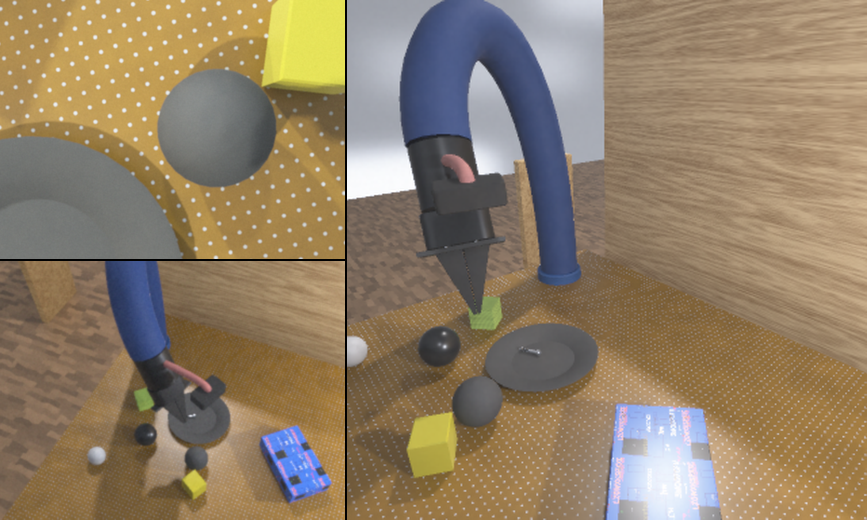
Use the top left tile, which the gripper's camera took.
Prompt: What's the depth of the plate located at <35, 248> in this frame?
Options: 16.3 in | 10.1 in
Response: 10.1 in

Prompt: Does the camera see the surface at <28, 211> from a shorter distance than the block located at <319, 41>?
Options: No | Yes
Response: No

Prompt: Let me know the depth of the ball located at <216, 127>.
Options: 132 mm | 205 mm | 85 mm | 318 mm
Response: 205 mm

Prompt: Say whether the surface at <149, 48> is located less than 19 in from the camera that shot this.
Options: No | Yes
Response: Yes

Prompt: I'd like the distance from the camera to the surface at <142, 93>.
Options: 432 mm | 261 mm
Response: 261 mm

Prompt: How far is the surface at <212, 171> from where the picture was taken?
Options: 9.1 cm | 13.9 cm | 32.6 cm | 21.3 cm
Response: 21.3 cm

